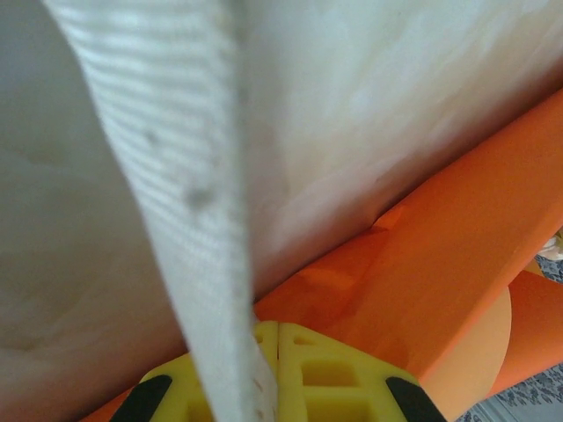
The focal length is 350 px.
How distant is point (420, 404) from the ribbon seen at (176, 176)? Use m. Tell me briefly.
Roughly 0.05 meters.
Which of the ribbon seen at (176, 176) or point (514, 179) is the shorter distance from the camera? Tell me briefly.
the ribbon seen at (176, 176)
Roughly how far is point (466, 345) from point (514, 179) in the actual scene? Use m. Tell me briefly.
Roughly 0.05 meters.
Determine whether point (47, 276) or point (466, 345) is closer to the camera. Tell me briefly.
The closer one is point (47, 276).
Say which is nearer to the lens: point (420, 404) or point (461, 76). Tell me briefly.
Point (420, 404) is closer.
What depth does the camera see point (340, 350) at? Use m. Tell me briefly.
The camera is 0.07 meters from point (340, 350).
